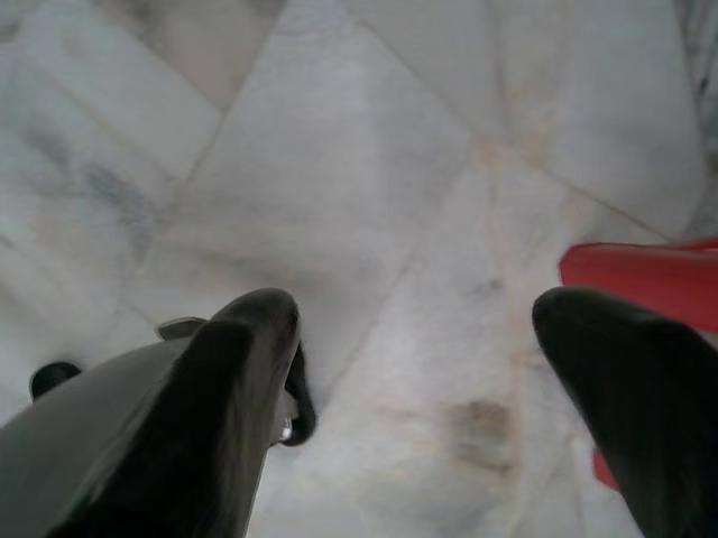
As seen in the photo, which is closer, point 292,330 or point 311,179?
point 292,330

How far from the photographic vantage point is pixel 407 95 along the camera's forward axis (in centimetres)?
62.8

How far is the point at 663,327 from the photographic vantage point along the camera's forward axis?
0.069 meters

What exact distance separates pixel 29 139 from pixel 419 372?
62.7 centimetres

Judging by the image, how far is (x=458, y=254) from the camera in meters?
0.636

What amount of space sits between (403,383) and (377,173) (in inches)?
11.66

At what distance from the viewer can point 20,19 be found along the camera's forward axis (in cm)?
62.1

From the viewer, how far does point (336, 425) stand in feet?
2.098

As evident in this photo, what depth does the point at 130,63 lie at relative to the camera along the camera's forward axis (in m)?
0.622

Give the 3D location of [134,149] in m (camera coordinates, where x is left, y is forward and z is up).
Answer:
(0.309, 0.625, 0.159)

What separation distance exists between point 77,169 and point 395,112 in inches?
17.51

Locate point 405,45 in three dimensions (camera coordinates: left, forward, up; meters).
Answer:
(-0.064, 0.626, 0.303)

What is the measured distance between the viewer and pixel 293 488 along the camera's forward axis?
642mm

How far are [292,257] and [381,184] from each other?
0.160 meters

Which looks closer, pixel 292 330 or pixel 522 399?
pixel 292 330

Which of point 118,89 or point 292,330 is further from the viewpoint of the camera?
point 118,89

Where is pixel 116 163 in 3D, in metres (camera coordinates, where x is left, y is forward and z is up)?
(0.334, 0.626, 0.140)

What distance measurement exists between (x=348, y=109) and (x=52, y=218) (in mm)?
436

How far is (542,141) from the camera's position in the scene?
632 mm

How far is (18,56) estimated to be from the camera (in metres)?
0.622

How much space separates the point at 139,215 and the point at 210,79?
21.2 cm
